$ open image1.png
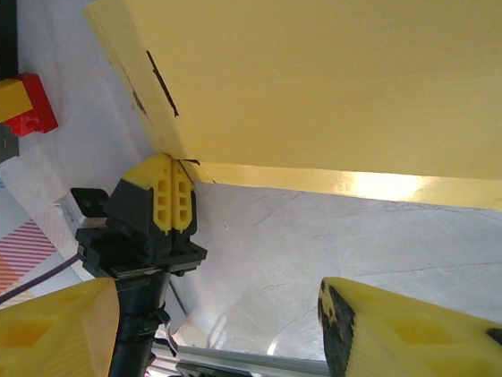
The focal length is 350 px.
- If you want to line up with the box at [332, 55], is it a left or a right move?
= right
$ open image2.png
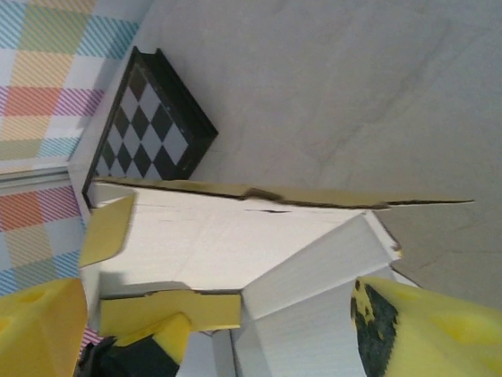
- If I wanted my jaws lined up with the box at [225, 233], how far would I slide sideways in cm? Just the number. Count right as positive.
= 0.6
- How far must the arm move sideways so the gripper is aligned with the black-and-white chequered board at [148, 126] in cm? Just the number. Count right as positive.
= -9.4
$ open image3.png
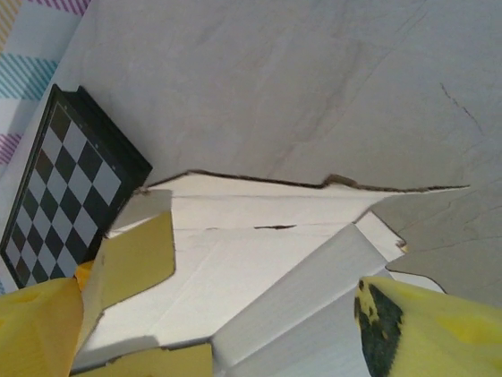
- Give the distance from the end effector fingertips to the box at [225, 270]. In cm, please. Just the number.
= 10.5
